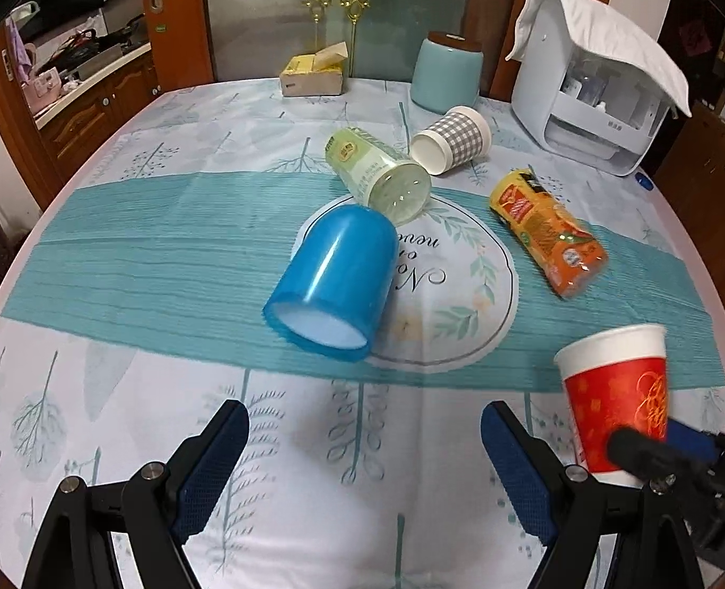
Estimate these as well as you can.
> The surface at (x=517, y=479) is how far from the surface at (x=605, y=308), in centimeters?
about 28.9 centimetres
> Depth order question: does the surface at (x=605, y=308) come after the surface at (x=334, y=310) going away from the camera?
yes
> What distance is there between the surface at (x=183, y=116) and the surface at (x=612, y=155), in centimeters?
about 76.8 centimetres
